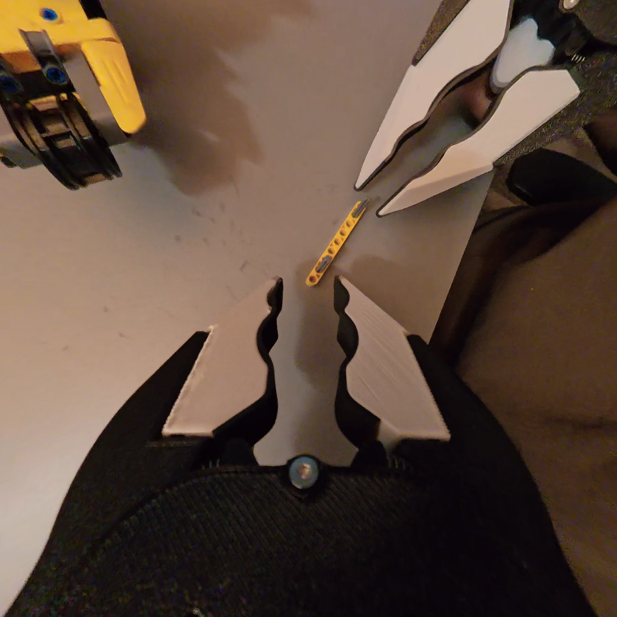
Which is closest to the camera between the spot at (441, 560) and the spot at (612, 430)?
The spot at (441, 560), I think.

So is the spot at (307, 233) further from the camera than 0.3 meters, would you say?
No

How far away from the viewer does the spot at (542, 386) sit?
0.146 meters or so.

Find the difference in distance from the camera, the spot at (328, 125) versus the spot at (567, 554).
By about 0.075 meters.

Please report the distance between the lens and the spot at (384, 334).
About 0.095 meters from the camera.

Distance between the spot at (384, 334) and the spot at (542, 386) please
0.121 meters

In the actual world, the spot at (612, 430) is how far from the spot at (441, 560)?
0.149 meters or so.

